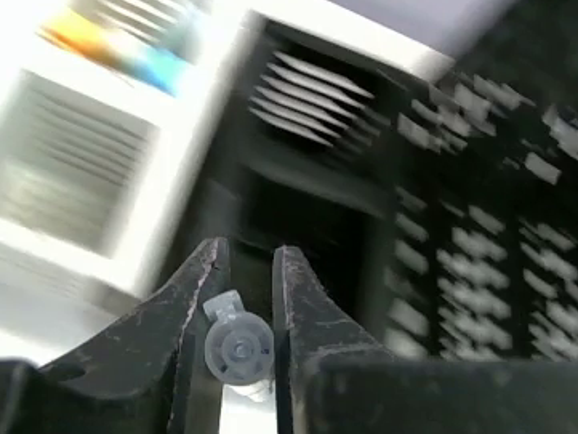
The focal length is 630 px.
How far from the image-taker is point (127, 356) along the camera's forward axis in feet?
0.27

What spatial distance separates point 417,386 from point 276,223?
12.45 inches

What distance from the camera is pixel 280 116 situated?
16.14 inches

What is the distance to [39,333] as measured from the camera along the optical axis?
0.38 m

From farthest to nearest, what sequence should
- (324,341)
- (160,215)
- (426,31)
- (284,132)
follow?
(426,31) > (284,132) > (160,215) > (324,341)

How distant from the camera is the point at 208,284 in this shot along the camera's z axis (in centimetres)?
11.5

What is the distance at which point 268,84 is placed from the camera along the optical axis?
13.58 inches

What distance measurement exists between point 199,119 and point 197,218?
5.1 centimetres

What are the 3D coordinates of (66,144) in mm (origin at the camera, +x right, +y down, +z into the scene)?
(-122, -40, 340)

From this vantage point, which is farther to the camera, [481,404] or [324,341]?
[324,341]

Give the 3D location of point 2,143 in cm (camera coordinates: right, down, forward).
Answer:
(-14.1, -3.6, 30.3)

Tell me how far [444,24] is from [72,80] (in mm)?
389

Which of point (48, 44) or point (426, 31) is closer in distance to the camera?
point (48, 44)

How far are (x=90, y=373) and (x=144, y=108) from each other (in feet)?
0.82

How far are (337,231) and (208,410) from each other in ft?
0.81

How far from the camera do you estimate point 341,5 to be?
576 mm

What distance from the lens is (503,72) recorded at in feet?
1.14

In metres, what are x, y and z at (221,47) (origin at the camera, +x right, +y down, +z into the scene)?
(-0.037, -0.093, 0.341)

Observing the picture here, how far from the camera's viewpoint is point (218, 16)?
13.84 inches

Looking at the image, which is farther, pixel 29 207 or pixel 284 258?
pixel 29 207

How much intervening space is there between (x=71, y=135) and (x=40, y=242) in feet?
0.27

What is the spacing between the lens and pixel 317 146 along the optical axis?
43.5 centimetres

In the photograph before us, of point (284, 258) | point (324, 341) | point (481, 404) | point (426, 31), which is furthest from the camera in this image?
point (426, 31)
